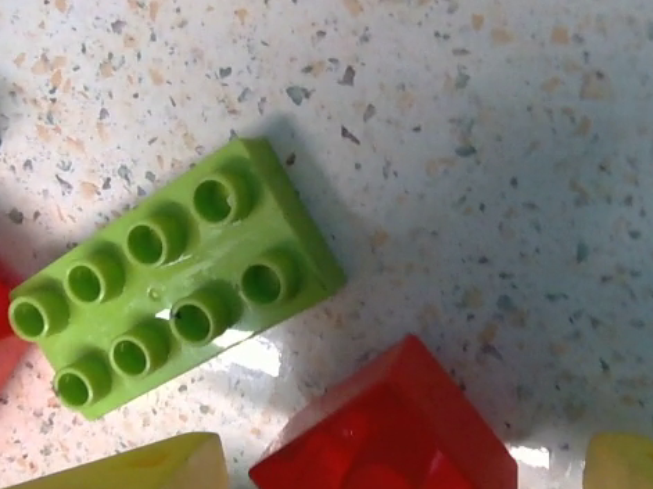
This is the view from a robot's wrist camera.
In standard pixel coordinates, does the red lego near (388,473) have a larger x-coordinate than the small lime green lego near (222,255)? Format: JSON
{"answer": "yes"}
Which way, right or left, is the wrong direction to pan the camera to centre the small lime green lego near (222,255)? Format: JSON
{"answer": "right"}
